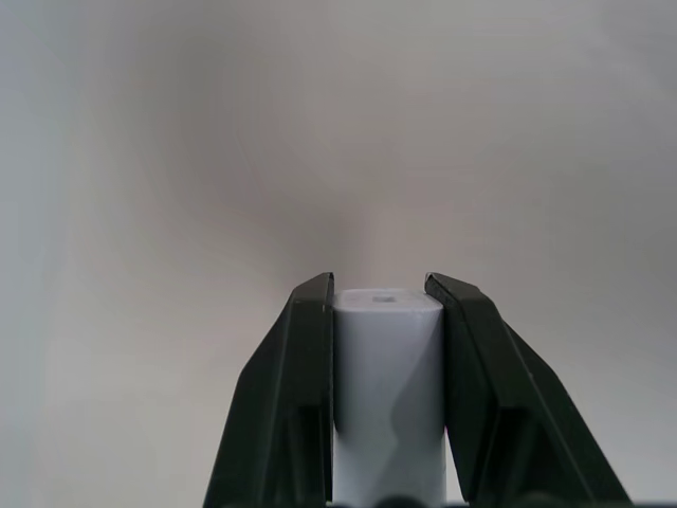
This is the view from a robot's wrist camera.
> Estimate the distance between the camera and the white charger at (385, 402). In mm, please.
I'd estimate 75 mm.
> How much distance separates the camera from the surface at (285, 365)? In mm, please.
64 mm.
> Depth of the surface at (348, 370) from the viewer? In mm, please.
That's 76 mm.
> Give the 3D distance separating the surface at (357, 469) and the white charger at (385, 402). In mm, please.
About 14 mm, straight-line.
